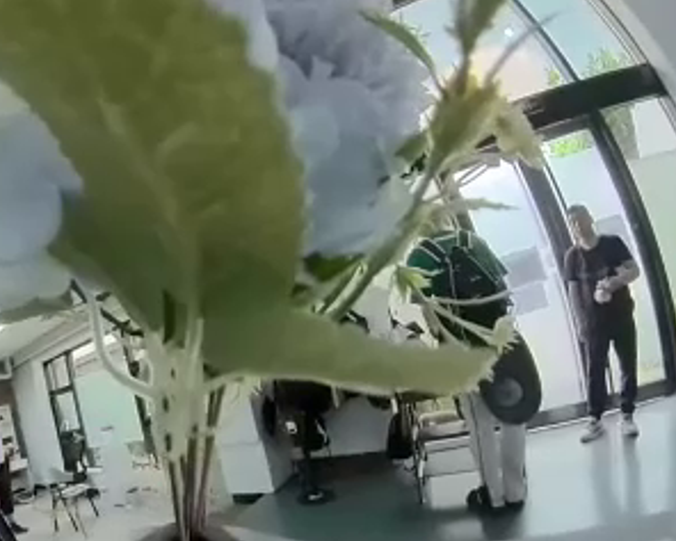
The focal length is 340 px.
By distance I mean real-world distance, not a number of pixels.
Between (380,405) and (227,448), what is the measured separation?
1475 millimetres

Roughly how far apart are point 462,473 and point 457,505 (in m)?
0.466

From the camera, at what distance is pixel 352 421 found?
3.054 meters

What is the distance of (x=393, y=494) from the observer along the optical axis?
232.8 centimetres

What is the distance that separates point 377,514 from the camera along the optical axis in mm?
2053

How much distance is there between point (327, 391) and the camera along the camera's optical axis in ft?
9.116

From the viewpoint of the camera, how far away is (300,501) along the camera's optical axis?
7.961 ft

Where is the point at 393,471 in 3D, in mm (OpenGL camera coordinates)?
(581, -1646, -2765)

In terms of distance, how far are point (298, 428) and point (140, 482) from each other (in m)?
2.828

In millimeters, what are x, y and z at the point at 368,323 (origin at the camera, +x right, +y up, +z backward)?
(274, -444, -3113)

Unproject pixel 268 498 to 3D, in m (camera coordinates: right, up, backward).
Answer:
(-0.470, -1.947, -2.543)

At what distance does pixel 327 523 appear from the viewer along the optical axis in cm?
201.8

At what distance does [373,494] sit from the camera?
2.384m

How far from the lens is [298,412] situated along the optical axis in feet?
8.214

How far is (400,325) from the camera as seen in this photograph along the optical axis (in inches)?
121.51
